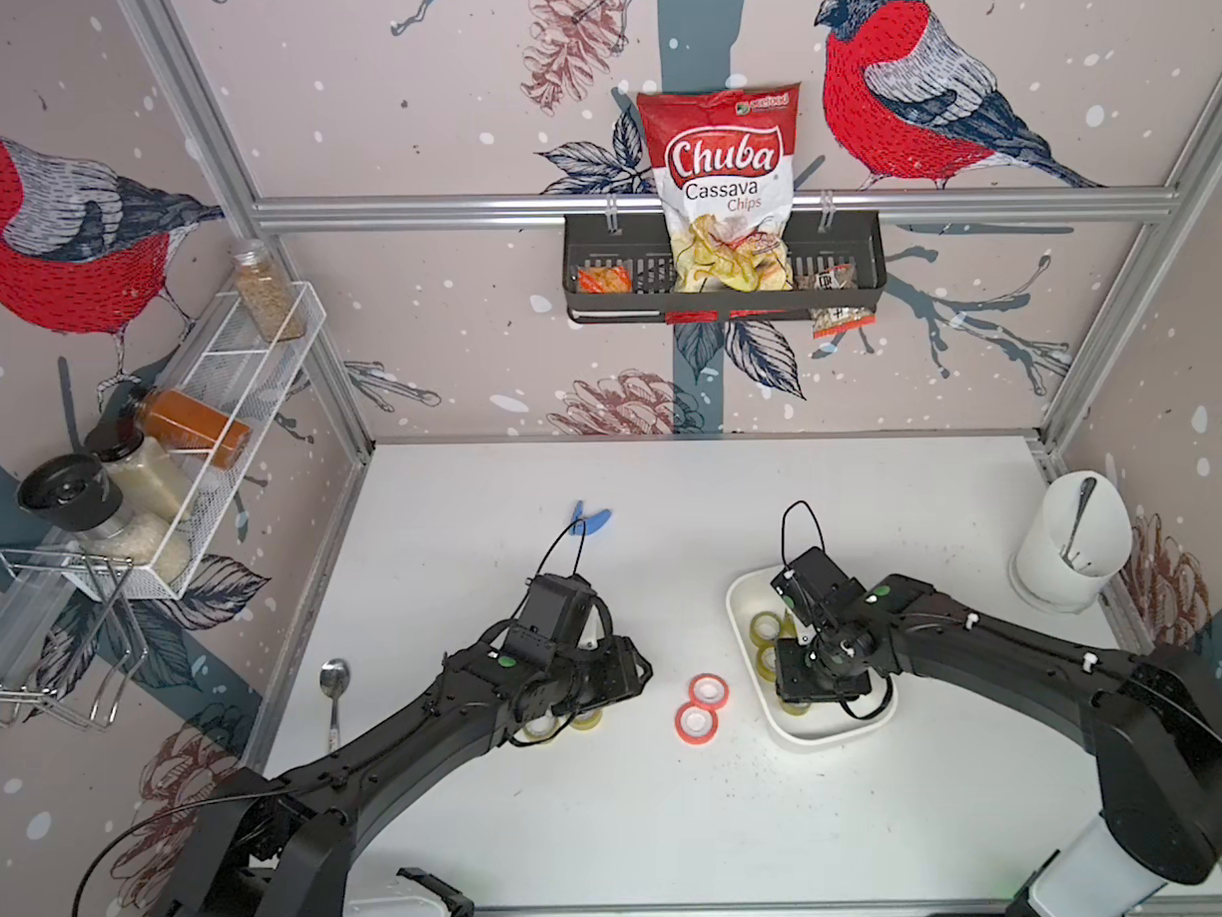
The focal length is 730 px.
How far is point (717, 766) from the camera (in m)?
0.88
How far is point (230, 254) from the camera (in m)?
0.84
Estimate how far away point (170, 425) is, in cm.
72.0
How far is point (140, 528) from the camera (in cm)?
64.4
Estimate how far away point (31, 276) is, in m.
0.66
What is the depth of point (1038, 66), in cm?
85.2
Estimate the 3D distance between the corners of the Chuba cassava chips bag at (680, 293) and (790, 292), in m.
0.14
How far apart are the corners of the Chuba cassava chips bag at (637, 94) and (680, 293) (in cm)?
22.0
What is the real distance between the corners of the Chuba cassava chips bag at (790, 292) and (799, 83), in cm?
22.6
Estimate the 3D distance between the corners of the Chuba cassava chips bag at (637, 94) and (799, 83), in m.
0.18
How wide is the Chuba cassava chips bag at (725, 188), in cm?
16.1
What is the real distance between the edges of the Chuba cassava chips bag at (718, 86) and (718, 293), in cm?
22.3
